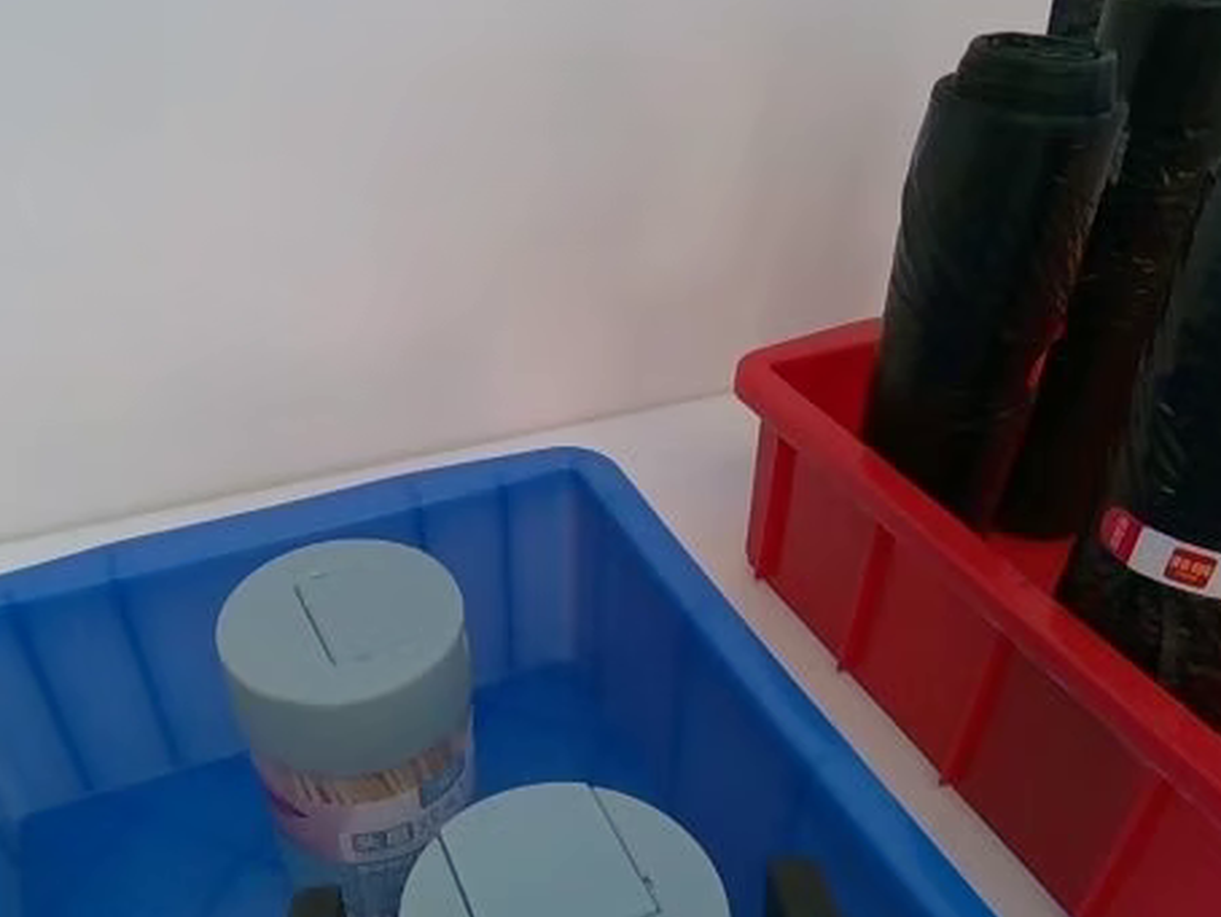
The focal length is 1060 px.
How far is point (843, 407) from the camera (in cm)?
32.3
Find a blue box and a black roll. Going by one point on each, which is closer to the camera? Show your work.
Blue box: at (63, 878), depth ≈ 24.7 cm
Black roll: at (1020, 133), depth ≈ 22.2 cm
Depths: 22.2 < 24.7
Closer to the camera: black roll
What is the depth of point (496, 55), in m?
0.325
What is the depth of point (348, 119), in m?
0.320
